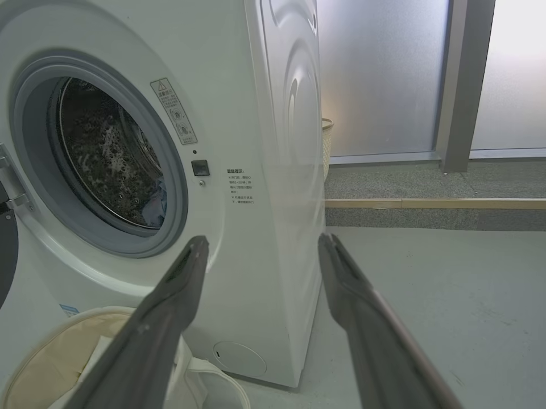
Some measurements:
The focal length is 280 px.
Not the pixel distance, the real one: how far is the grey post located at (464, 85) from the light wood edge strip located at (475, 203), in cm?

41.6 cm

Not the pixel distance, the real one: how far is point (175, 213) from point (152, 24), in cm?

25.4 cm

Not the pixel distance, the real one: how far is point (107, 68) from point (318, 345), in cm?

68.9 cm

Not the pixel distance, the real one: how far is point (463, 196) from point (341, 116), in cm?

57.2 cm

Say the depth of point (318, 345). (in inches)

26.5 in

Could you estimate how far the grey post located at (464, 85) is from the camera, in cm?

98.7 cm

